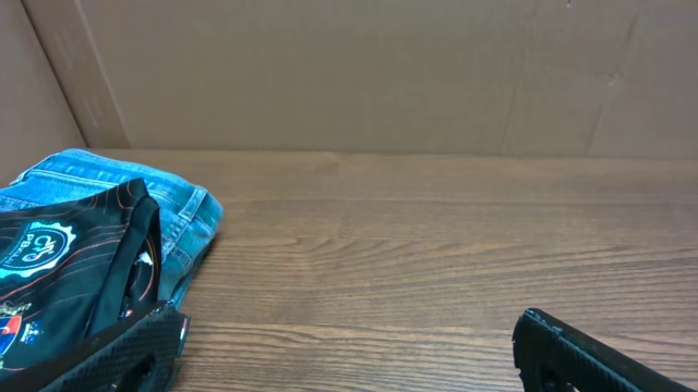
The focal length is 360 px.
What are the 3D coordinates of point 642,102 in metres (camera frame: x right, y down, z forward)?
(0.466, -0.150, 0.556)

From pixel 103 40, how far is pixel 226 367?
555mm

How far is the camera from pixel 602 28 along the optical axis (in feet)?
1.658

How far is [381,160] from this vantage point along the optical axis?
588 millimetres

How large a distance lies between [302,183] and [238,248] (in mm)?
162

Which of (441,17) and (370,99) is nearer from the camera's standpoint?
(441,17)

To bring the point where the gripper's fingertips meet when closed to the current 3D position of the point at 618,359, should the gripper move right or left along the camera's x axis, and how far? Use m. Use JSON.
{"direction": "right", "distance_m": 0.051}

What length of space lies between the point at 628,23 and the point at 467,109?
24.4 cm

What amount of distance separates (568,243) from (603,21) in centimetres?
34.0

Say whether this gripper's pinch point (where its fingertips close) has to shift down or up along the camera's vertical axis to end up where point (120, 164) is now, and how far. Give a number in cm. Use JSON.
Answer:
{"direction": "up", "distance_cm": 6.6}

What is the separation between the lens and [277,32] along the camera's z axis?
1.734ft

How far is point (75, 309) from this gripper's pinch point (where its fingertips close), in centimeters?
20.6

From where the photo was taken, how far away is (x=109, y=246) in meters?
0.248

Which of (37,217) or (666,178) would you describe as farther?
(666,178)

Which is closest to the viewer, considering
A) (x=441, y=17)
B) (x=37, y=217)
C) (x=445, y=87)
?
(x=37, y=217)

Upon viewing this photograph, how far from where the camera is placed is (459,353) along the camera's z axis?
10.85 inches

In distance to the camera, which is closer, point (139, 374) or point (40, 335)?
point (139, 374)

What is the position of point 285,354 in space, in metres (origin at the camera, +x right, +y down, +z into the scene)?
(-0.050, 0.122, 0.274)

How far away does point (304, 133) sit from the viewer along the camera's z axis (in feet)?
2.004

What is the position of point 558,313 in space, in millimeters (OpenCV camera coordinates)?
(185, 103, 311)

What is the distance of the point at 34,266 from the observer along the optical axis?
0.232 meters

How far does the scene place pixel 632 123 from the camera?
574mm

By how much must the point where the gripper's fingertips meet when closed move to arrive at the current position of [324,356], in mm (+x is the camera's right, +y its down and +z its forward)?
(-19, 90, 178)

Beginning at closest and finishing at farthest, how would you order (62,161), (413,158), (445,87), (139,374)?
1. (139,374)
2. (62,161)
3. (445,87)
4. (413,158)

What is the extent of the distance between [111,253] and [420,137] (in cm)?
48.1

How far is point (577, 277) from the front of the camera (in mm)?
349

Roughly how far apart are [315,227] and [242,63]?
1.006 ft
